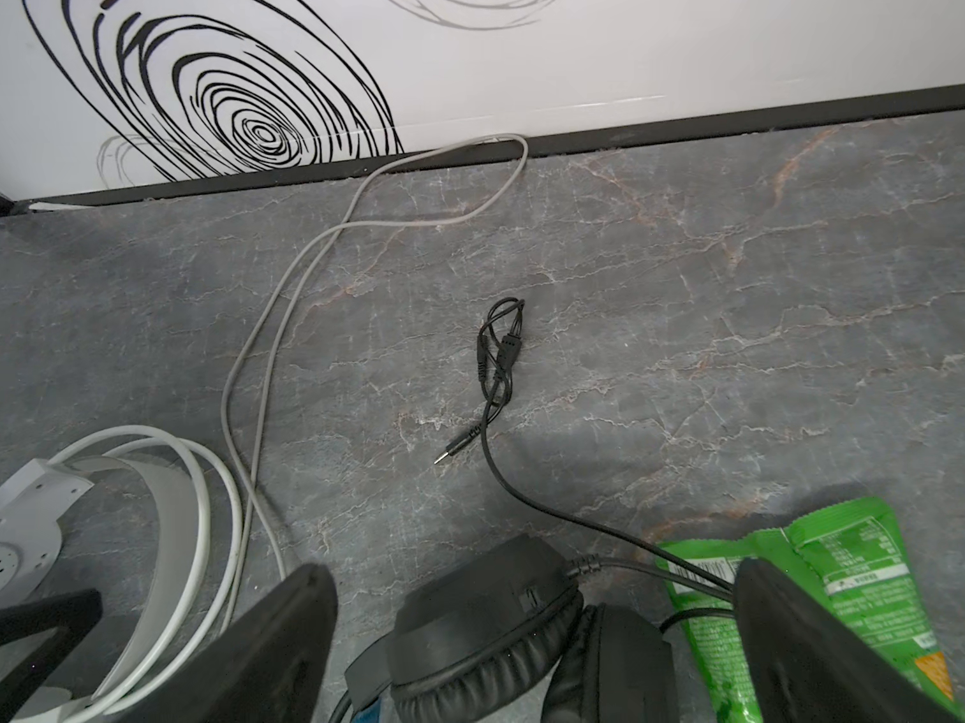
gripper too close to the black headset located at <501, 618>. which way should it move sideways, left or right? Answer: right
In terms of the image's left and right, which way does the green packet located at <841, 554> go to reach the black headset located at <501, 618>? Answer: left
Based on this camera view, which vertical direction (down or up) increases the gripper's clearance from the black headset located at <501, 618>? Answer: up
